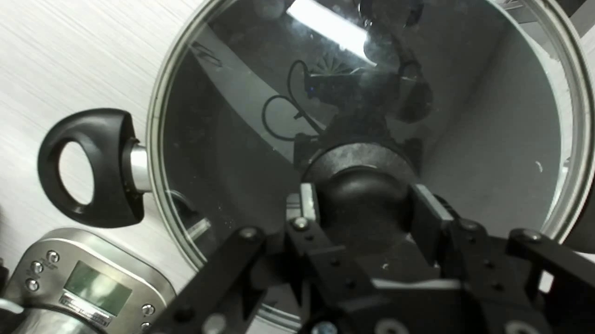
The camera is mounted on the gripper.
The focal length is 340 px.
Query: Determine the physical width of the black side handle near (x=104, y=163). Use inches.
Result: 2.7 in.
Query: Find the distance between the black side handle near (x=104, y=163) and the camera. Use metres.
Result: 0.214 m.
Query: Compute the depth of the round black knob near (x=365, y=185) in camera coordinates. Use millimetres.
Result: 155 mm.
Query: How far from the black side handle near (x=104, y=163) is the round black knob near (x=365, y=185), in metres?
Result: 0.164 m.
